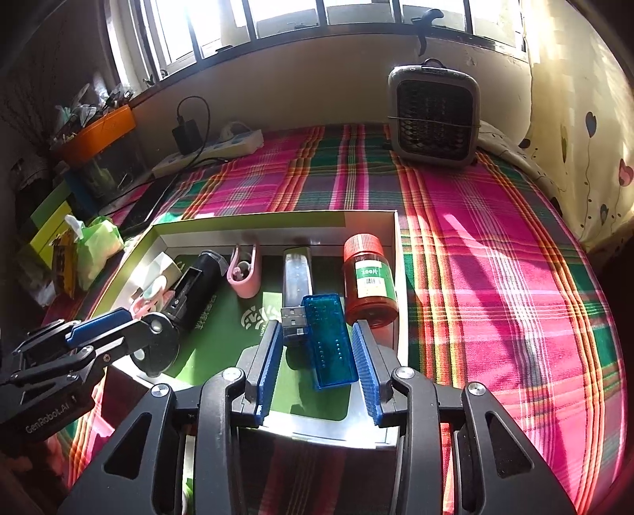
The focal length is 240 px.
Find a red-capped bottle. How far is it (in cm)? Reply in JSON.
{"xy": [371, 296], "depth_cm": 12.5}
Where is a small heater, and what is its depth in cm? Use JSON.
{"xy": [434, 104], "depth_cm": 21.4}
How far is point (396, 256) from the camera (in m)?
0.148
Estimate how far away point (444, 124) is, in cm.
22.5
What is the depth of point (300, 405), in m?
0.120
